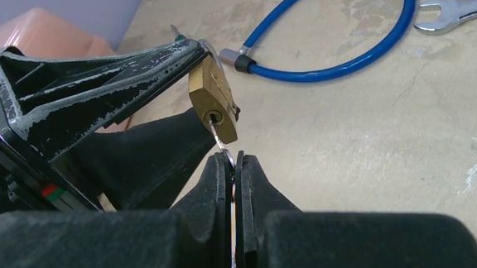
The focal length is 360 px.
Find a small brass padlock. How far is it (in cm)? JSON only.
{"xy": [210, 89], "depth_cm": 15.7}
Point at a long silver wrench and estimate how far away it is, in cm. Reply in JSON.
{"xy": [459, 10], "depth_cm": 34.8}
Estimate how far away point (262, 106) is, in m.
0.451
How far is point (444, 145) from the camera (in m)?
0.304
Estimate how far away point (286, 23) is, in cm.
50.1
